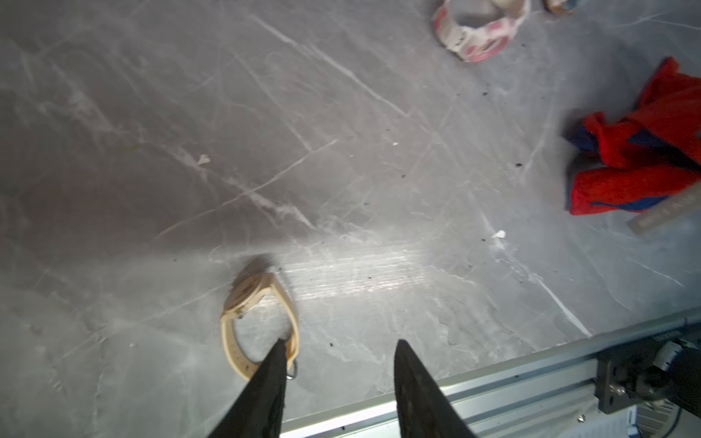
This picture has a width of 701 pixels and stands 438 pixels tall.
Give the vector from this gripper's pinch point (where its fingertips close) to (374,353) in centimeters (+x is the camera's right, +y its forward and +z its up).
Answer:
(2.7, 11.4, -6.0)

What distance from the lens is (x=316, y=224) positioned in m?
0.18

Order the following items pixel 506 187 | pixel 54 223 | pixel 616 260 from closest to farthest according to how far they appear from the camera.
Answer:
pixel 54 223, pixel 506 187, pixel 616 260

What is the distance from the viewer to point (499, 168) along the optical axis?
21.4 cm

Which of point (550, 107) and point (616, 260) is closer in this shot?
point (550, 107)

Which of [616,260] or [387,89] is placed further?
[616,260]

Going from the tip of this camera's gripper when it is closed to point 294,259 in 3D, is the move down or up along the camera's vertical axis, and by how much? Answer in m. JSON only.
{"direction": "up", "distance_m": 0.019}

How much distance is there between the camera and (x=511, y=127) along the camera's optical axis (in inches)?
8.36

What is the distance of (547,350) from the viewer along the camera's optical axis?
25.6 cm

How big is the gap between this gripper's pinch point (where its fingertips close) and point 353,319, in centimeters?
11.0

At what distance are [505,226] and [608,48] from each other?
18.1 centimetres

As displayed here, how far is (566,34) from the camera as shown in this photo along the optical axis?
0.21 metres

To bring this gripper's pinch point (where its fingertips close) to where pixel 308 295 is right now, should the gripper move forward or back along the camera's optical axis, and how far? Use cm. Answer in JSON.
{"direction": "forward", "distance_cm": 9.4}

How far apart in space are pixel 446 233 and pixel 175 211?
20.5 centimetres

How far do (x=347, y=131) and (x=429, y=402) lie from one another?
0.515 feet

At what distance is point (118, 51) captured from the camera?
5.68 inches

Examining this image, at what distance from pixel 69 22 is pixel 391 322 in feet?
0.92

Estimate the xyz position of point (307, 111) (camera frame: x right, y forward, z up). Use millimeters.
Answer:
(-25, 172, 68)

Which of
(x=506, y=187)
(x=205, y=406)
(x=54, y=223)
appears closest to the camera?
(x=54, y=223)

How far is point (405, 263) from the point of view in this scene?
0.672ft

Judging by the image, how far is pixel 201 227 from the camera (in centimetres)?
16.6

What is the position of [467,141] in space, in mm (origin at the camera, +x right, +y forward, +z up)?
(104, 204, 58)

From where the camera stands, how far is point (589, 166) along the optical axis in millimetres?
238

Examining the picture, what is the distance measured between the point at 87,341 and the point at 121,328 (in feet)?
0.07

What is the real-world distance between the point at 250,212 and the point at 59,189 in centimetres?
10.8

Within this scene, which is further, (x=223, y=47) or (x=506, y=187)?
(x=506, y=187)

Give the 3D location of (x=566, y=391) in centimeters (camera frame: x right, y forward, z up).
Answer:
(24.7, 27.2, -18.3)
